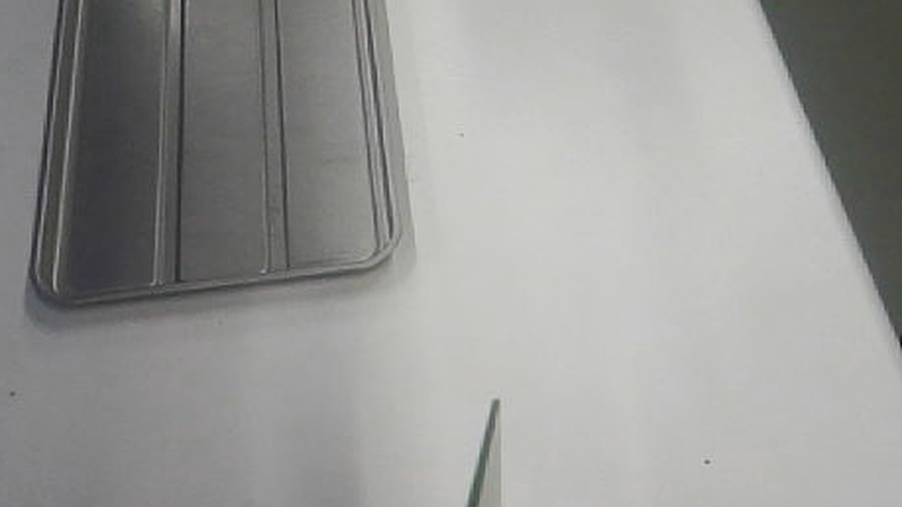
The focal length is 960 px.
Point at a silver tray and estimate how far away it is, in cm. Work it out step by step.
Pixel: (221, 126)
Edges: (48, 125), (394, 125)
Apparent size = 394 - 48 = 346 px
Real size ~ 15.1 cm
Depth = focal length * real size / apparent size = 960 * 15.1 / 346 = 41.9 cm
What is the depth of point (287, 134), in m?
0.42
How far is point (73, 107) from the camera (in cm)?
43.6
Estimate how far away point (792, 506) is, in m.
0.33
